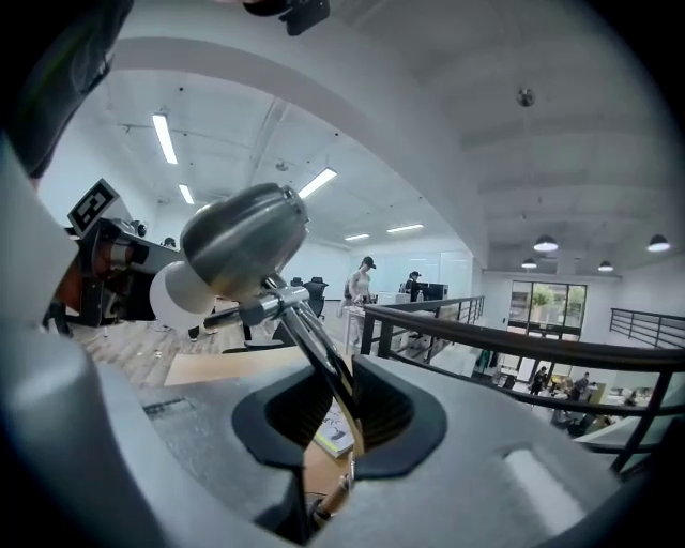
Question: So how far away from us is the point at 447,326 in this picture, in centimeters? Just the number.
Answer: 62.6

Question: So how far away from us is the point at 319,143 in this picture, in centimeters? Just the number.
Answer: 248.3

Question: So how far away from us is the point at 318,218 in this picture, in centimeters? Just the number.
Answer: 570.5

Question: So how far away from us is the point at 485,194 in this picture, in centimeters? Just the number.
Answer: 298.3

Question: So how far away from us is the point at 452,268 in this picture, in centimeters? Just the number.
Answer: 442.2

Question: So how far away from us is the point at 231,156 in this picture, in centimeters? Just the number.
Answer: 250.1

